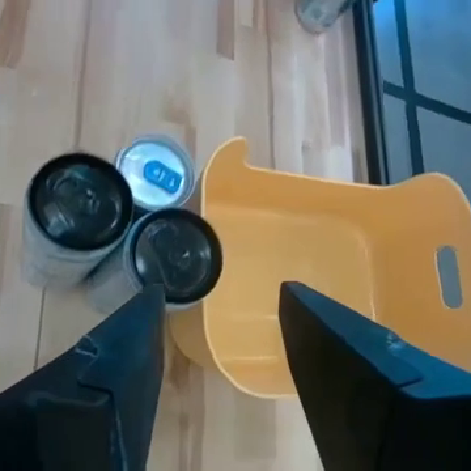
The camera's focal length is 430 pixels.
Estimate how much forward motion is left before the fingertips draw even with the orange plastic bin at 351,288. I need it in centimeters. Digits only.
31.0
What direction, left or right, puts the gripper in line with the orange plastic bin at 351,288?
right
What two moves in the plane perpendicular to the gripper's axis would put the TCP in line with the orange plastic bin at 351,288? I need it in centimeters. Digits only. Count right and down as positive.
15.9, 15.9
